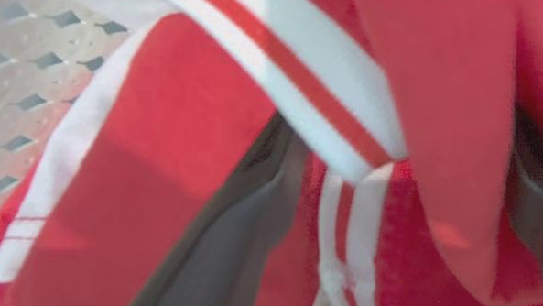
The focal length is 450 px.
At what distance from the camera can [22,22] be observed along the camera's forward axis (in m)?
0.108

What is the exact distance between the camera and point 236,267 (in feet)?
0.243

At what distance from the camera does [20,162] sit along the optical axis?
0.135 meters

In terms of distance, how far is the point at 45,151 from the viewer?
5.35 inches

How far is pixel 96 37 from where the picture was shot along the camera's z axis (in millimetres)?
128

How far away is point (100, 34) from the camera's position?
0.422 ft

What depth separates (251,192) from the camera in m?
0.079
